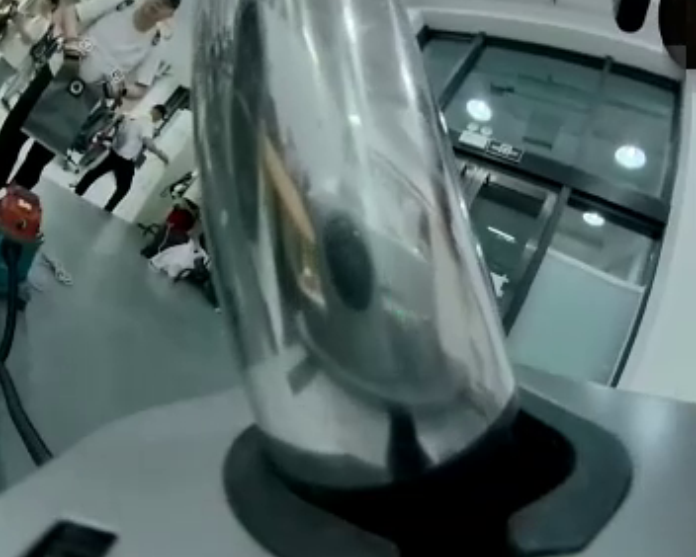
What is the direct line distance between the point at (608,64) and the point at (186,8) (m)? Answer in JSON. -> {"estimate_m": 5.28}
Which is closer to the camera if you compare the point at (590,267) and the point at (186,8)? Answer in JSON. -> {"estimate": "point at (590,267)"}
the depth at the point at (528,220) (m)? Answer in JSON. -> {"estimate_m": 2.22}
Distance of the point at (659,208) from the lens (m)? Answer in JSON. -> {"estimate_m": 1.63}
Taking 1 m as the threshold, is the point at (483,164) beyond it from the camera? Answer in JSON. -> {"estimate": true}
